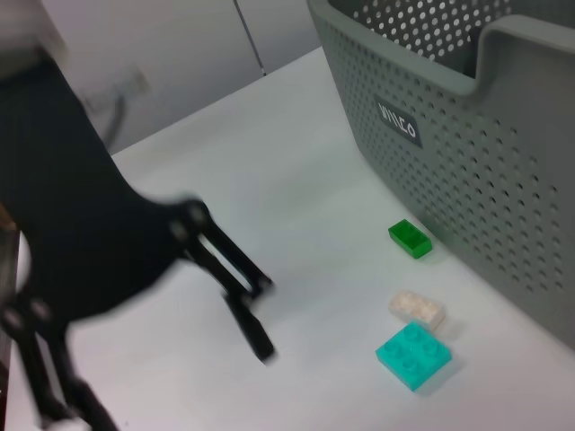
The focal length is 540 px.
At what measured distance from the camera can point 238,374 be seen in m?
0.366

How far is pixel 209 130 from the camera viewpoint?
0.653m

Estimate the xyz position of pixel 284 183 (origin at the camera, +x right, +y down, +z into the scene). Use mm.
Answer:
(-8, -33, 514)

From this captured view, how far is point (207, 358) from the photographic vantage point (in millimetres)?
387

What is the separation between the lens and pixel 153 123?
0.789 meters

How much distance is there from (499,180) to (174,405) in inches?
9.90

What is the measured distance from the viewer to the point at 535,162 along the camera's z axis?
0.726ft

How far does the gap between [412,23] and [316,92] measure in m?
0.149

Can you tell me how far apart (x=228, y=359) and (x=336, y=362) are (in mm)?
80

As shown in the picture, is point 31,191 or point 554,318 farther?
point 554,318

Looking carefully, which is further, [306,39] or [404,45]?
[306,39]

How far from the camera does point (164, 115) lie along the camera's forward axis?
78.6cm

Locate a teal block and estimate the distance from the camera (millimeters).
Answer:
[413,356], 318 millimeters

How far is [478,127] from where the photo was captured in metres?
0.248

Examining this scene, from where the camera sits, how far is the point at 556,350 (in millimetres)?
301

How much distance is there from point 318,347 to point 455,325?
8.8 cm

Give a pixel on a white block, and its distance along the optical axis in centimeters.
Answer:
(415, 310), 34.5 centimeters

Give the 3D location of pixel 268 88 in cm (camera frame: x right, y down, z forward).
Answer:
(-3.1, -16.3, 68.0)

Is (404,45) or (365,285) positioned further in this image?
(404,45)

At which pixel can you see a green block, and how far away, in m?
(411, 239), 0.387 m
